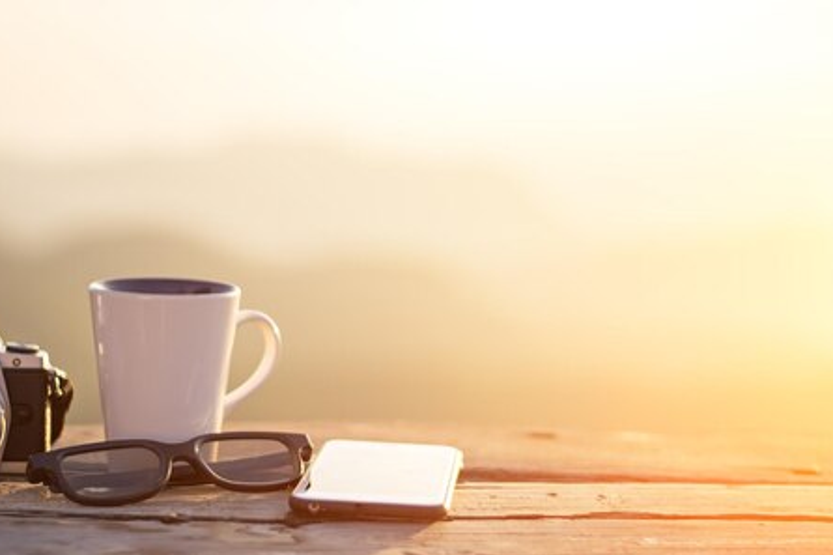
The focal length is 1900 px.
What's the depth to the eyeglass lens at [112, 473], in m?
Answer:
Roughly 0.966 m from the viewpoint.
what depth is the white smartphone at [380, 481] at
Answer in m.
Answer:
Close to 0.961 m.
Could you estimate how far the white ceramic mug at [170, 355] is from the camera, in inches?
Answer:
It's 38.3 in away.
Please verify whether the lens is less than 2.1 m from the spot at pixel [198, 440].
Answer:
Yes.
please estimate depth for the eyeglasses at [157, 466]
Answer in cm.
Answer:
96.3 cm or so.
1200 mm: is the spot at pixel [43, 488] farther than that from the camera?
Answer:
No.
